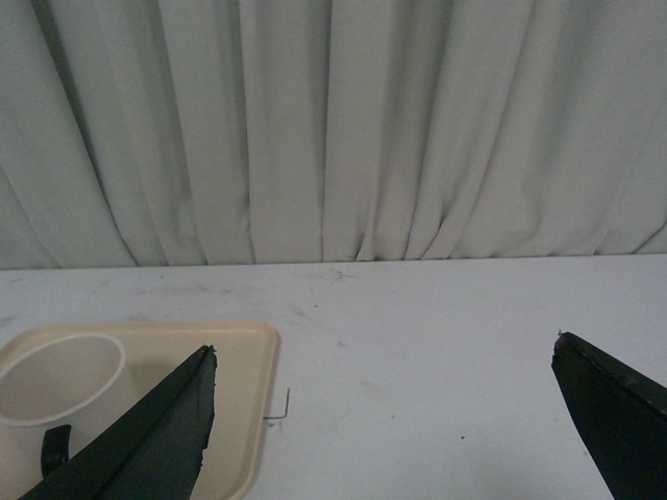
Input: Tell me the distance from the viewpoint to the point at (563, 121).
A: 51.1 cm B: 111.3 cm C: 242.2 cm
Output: A
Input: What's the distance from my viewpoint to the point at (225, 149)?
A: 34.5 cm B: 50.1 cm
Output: B
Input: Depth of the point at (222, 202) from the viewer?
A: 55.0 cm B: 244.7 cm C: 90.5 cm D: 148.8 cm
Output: A
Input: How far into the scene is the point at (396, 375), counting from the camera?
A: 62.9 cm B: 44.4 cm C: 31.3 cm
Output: B
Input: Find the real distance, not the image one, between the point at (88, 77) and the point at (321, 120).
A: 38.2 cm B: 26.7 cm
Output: B
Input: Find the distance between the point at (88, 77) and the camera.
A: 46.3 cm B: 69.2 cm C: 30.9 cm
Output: A
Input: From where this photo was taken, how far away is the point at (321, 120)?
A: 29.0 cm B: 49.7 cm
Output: B
